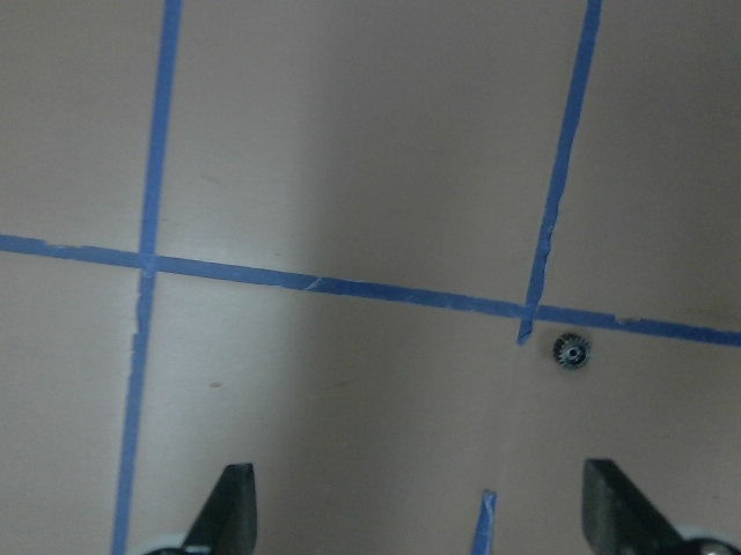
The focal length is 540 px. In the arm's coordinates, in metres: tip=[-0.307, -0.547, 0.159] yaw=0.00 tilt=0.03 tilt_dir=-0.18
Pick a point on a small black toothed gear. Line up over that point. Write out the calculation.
Small black toothed gear: pixel (572, 349)
Spot straight below the gripper: (387, 336)
Error right in the image ≈ 0.117 m
Error up in the image ≈ -0.011 m
Image right, in the arm's axes = (cos(yaw), sin(yaw)) = (cos(0.00), sin(0.00)) = (1.000, 0.000)
Image up, in the arm's axes = (-sin(yaw), cos(yaw)) = (0.000, 1.000)
Move = error right * image right + error up * image up = 0.117 * (1.000, 0.000) + (-0.011) * (0.000, 1.000) = (0.117, -0.011) m
New position = tip + move = (-0.307, -0.547) + (0.117, -0.011) = (-0.190, -0.558) m
Distance to move = sqrt(0.117^2 + (-0.011)^2) = 0.118 m
Lined up to begin with (within 0.02 m)? 0.118 >= 0.02, so no
